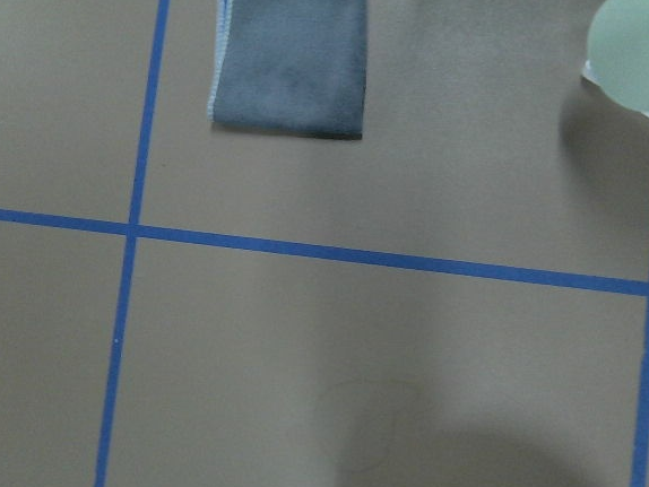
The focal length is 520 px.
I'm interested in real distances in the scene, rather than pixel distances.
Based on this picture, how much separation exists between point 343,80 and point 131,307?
25.0 cm

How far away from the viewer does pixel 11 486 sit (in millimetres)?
447

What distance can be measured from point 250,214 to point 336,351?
0.418ft

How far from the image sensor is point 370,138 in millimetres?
400

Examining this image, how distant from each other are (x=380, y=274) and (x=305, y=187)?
0.089 m

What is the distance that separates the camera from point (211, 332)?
1.371 ft

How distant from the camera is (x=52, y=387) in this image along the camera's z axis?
44.5 cm

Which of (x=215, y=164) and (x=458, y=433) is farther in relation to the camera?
(x=215, y=164)

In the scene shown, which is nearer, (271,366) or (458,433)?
(458,433)

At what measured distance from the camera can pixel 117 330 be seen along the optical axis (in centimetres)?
43.6

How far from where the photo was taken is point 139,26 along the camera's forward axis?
0.449m

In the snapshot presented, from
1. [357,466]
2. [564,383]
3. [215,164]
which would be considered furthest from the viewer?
[215,164]

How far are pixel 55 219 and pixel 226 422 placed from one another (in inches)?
8.94

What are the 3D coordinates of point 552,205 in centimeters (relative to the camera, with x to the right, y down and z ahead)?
(16.2, -2.7, 36.9)

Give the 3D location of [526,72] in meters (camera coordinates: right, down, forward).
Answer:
(0.147, -0.125, 0.379)

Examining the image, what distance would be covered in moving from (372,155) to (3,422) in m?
0.387

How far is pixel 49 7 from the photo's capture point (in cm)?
47.0

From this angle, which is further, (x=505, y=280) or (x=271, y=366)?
(x=271, y=366)

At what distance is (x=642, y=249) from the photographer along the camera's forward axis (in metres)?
0.355

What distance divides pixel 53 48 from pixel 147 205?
6.71 inches

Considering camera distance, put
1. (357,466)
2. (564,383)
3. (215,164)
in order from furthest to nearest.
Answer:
1. (215,164)
2. (357,466)
3. (564,383)

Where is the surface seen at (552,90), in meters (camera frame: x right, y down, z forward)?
(0.164, -0.110, 0.374)

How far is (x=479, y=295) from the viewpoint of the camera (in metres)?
0.376
